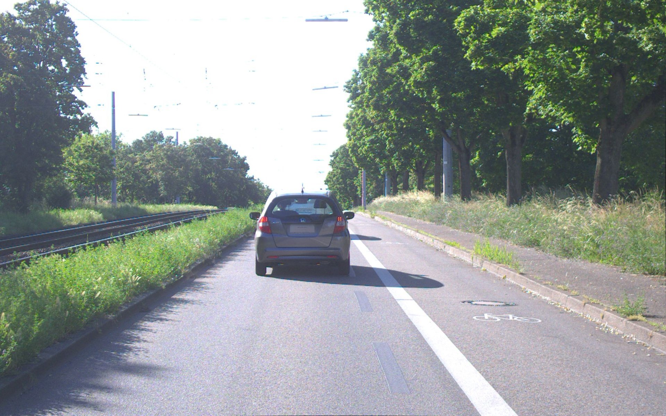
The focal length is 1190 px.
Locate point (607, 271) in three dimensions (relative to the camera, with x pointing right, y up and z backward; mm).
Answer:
(4552, -1106, -19551)

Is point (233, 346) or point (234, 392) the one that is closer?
point (234, 392)

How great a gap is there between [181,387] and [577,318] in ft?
22.5

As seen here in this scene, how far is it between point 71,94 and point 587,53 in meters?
52.0

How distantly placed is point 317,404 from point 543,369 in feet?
8.73

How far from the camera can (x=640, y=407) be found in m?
8.38

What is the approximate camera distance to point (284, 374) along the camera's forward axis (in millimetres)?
9679

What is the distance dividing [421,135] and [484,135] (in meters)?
10.3

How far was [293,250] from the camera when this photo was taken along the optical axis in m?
19.7

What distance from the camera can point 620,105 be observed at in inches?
1078

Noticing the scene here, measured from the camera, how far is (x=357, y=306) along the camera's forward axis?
15.2 metres

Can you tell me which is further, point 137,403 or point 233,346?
point 233,346

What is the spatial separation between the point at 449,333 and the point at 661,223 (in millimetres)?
9846

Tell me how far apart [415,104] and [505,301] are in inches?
1306

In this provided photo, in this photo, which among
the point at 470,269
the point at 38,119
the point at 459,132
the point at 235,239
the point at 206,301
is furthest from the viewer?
the point at 38,119

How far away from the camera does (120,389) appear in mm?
8932

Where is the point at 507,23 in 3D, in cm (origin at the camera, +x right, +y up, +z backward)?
(401, 407, -2703)

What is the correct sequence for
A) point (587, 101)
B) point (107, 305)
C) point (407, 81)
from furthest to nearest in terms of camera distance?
point (407, 81) > point (587, 101) > point (107, 305)

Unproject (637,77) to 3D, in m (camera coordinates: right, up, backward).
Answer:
(7.09, 2.90, -27.51)

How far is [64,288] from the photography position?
11.2m

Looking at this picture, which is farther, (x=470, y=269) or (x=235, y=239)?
(x=235, y=239)

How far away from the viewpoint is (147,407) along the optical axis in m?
8.14

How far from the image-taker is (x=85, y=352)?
35.3 ft
